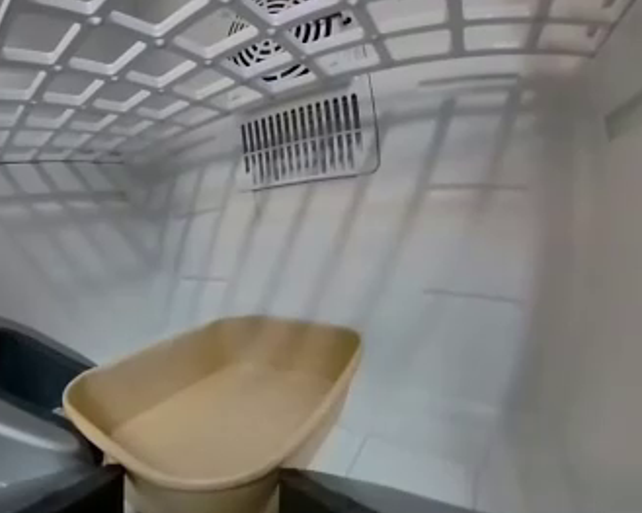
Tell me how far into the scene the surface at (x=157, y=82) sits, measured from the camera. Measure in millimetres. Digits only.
139
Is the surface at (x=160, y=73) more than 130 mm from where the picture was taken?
yes
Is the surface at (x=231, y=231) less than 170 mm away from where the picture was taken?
no
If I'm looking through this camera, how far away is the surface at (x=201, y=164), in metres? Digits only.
0.244
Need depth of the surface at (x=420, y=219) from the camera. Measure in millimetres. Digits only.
188
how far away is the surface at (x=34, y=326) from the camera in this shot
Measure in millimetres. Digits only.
159
